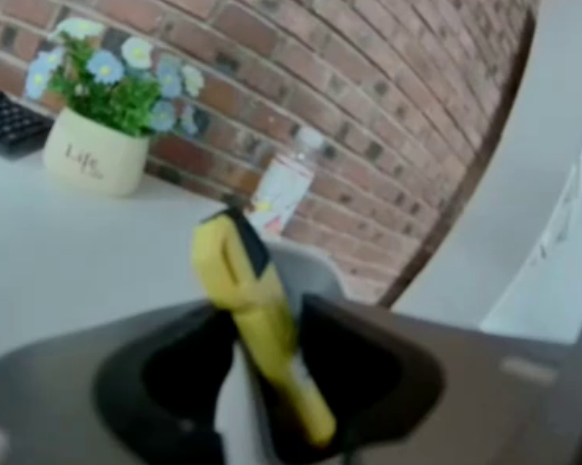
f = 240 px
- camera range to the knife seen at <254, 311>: 0.091 meters
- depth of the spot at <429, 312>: 0.671 meters
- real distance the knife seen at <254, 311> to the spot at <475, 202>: 0.779 meters
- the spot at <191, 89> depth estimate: 0.206 meters
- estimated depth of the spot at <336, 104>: 0.401 meters
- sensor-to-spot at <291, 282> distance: 0.178 meters
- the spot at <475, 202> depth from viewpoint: 0.623 meters
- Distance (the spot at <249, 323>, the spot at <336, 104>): 0.424 meters
